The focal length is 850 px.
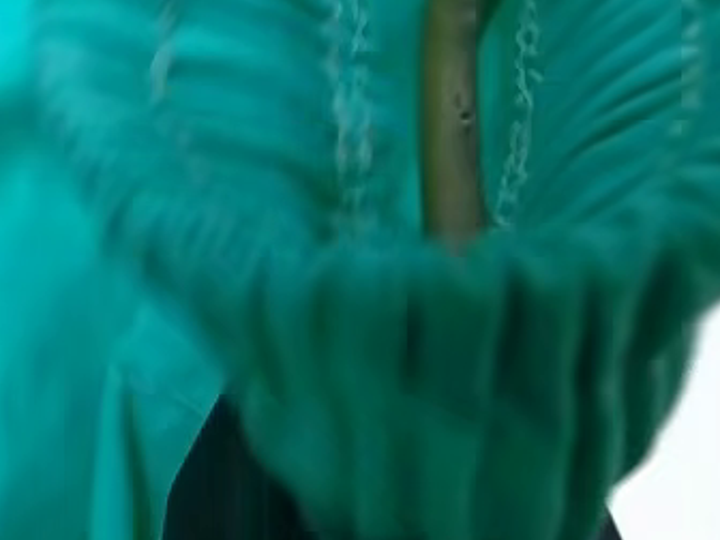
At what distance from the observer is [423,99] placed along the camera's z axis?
0.08 m

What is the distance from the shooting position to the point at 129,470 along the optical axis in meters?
0.09

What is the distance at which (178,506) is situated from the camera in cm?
6.4

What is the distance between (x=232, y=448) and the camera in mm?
67

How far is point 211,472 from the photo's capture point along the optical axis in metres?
0.07

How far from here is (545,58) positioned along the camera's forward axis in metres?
0.08

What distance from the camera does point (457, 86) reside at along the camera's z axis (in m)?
0.08
